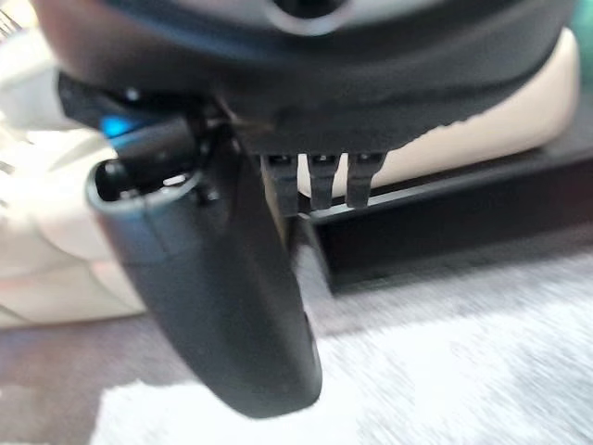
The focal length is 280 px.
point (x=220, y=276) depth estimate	6.0 cm
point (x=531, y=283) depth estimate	41.9 cm
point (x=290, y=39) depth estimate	4.1 cm
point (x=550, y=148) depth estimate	34.3 cm
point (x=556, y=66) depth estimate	29.0 cm
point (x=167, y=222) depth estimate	5.1 cm
